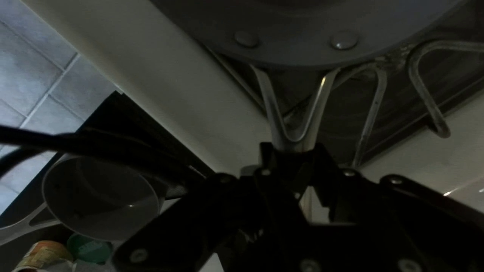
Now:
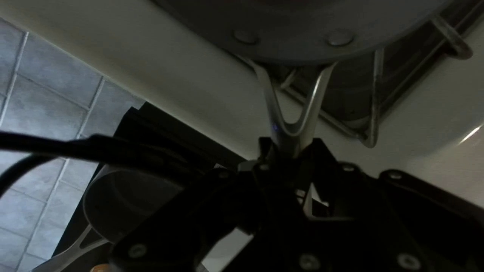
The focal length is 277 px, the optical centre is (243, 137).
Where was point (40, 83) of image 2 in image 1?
[15, 30]
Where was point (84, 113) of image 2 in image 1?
[58, 74]
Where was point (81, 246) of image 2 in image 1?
[30, 223]
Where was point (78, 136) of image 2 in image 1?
[45, 97]
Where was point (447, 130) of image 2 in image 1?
hidden
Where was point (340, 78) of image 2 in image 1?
[330, 124]
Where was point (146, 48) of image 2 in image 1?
[150, 56]
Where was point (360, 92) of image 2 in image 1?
[345, 141]
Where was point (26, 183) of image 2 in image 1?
out of view
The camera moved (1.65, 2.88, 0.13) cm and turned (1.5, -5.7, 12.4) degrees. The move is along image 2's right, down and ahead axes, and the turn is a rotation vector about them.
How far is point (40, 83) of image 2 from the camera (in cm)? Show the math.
Same point in image 1: (15, 30)
Lens distortion: small
Without the rotation = (15, 30) rotated by (-1.5, 5.7, -12.4) degrees = (44, 90)
Parallax in y = 90 - 83 = 7 px, too small to triangulate
Depth by eye ≈ 110.0 cm
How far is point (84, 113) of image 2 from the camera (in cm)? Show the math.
Same point in image 1: (58, 74)
Lens distortion: small
Without the rotation = (58, 74) rotated by (-1.5, 5.7, -12.4) degrees = (88, 121)
Parallax in y = 121 - 113 = 8 px, too small to triangulate
Depth by eye ≈ 118.1 cm
